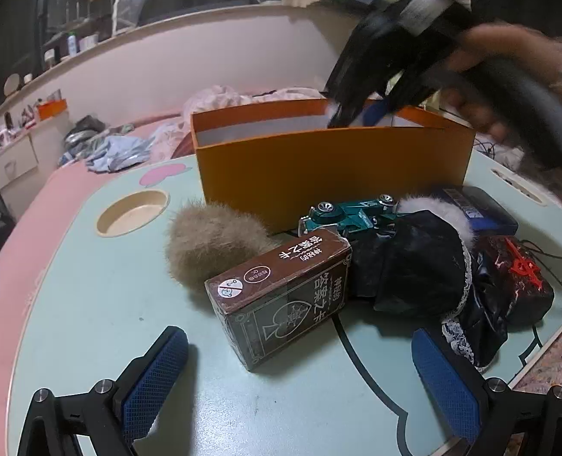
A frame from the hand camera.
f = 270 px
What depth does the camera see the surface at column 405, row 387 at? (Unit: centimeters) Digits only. 8.5
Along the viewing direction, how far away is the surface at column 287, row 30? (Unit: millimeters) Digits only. 1111
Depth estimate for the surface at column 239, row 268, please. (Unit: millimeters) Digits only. 92
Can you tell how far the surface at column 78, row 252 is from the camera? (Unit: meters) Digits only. 0.171
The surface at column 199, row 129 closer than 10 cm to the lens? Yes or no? No
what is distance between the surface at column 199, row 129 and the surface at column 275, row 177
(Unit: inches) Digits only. 4.8
